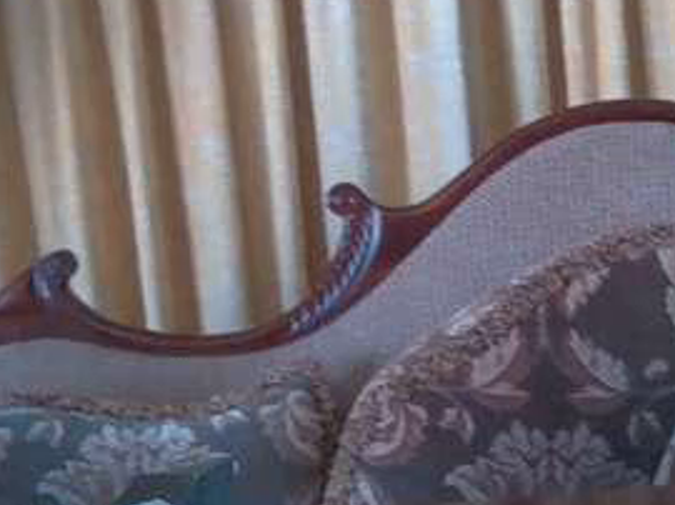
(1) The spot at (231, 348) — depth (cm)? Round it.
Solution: The camera is 185 centimeters from the spot at (231, 348).
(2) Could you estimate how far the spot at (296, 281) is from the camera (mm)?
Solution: The depth is 2401 millimeters.
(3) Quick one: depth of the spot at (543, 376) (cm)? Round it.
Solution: It's about 152 centimeters away.
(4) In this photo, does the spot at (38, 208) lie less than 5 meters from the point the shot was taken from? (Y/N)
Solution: Y.
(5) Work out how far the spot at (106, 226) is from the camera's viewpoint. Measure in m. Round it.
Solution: I'd say 2.43 meters.
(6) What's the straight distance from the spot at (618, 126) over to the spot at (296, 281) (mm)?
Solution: approx 943 millimeters
